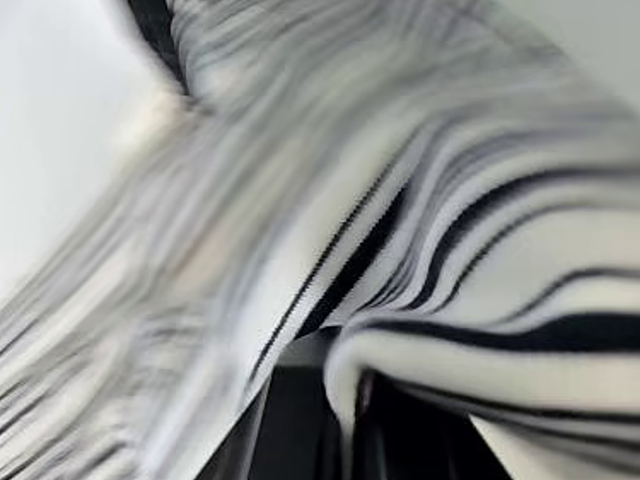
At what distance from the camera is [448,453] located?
0.190 feet

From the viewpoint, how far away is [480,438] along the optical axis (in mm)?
61

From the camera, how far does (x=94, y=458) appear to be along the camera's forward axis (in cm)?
18.3

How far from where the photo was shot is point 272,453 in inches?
2.31

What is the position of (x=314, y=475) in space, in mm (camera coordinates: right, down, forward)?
(-1, 27, 56)

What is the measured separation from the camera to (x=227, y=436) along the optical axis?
63 mm

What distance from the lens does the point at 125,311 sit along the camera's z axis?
0.200 meters

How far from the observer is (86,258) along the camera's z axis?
24.4 centimetres

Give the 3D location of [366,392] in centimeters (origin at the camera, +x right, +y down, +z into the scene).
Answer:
(0.6, 2.0, 6.7)

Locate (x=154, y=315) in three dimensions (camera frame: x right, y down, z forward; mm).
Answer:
(-56, 26, 182)

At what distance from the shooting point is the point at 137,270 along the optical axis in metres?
0.205

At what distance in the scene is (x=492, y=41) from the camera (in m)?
0.151
